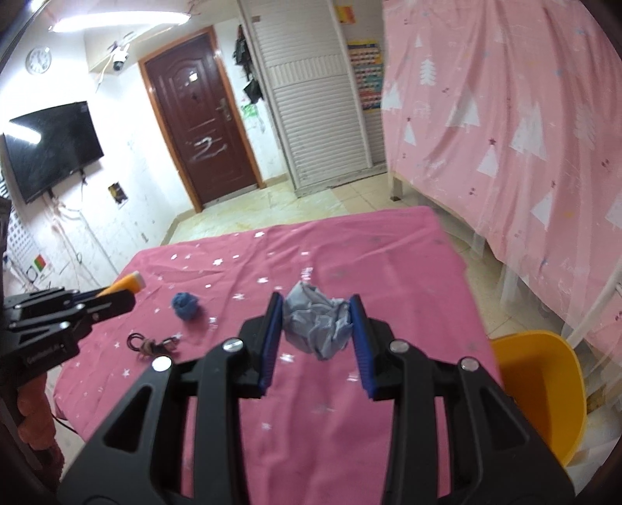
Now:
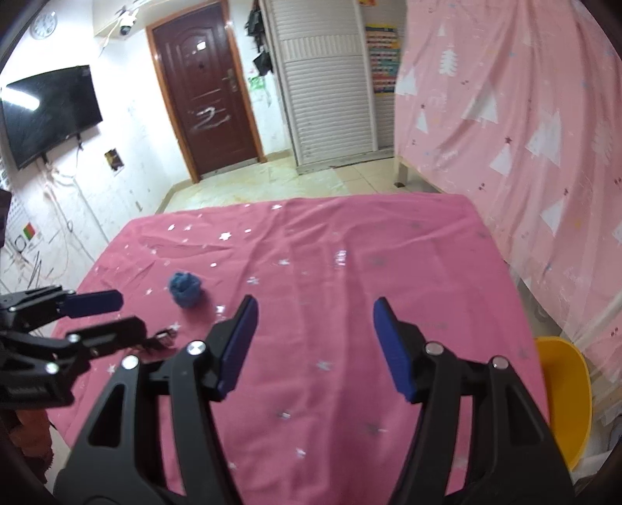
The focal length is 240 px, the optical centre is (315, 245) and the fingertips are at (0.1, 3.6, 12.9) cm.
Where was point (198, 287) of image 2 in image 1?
[195, 303]
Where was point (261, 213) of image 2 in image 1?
[247, 241]
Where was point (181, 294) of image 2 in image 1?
[182, 309]
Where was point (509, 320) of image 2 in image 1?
[460, 319]
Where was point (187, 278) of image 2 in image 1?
[186, 296]
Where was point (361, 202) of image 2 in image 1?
[330, 224]
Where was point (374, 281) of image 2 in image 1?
[335, 291]
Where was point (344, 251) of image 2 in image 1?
[310, 268]
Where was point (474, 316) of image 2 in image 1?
[422, 316]
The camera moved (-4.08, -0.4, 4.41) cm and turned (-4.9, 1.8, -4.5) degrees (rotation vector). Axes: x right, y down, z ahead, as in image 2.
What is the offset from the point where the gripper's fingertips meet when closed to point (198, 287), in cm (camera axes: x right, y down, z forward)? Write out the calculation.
Same point in image 1: (195, 303)
Lens distortion: too large to triangulate
Depth by eye ≈ 19.3 cm
Right of the camera ≈ -10.4 cm
Down from the camera ≈ 3.7 cm
From the fingertips = (right, down, depth) - fingertips = (-10.4, 3.7, 19.3) - (0.1, 3.6, 12.9) = (-10.5, 0.1, 6.4) cm
If I closed now, would that point be between the fingertips? no
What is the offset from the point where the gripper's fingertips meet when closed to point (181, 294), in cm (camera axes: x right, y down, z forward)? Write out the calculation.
Same point in image 1: (182, 309)
Lens distortion: too large to triangulate
Depth by eye ≈ 18.2 cm
Right of the camera ≈ -11.6 cm
Down from the camera ≈ 4.2 cm
From the fingertips = (right, down, depth) - fingertips = (-11.6, 4.2, 18.2) - (0.1, 3.6, 12.9) = (-11.7, 0.6, 5.3) cm
If I closed now, would that point be between the fingertips? no
